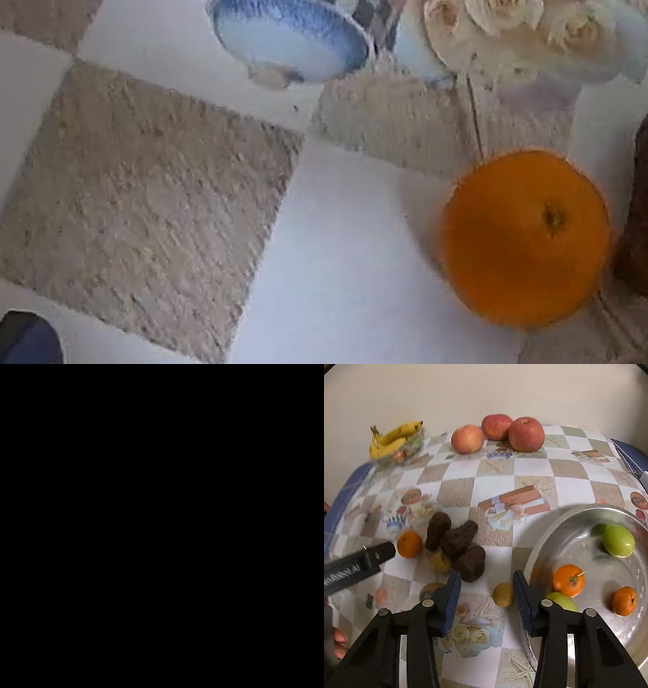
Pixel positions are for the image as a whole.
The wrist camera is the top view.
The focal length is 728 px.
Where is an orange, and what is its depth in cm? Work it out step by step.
Position in the image: (526, 235)
Endpoints: (450, 286), (602, 194)
Apparent size = √((602 - 450)² + (286 - 194)²) = 178 px
Real size ≈ 3.8 cm
Depth = focal length × real size / apparent size = 728 × 3.8 / 178 = 15.5 cm
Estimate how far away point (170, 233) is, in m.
0.167
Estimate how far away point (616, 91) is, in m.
0.193
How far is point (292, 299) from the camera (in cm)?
16.4
